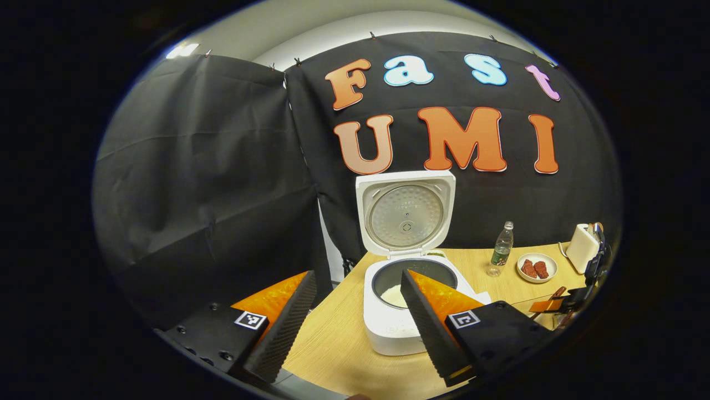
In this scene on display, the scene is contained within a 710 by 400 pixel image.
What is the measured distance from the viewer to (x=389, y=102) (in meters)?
0.706

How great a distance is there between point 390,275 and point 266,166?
2.460 feet

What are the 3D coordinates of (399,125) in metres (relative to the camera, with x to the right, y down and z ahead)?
(0.201, -0.395, 0.721)

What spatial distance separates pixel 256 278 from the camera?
2.018 feet

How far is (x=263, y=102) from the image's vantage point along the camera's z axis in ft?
2.489

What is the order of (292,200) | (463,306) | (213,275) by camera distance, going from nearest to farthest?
(463,306), (213,275), (292,200)

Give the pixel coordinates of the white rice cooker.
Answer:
[407, 328]

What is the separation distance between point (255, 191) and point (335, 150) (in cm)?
52.9

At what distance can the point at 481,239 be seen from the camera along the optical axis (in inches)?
26.05

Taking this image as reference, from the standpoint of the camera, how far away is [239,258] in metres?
0.561

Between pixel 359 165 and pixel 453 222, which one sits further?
pixel 359 165

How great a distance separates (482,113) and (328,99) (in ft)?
2.680

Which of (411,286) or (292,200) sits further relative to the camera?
(292,200)

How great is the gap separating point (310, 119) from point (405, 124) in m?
0.599

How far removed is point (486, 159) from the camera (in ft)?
1.805

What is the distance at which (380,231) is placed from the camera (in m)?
0.471

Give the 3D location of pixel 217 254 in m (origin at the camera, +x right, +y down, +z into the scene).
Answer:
(-0.497, 0.214, 0.471)

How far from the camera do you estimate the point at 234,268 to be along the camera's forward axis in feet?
1.730
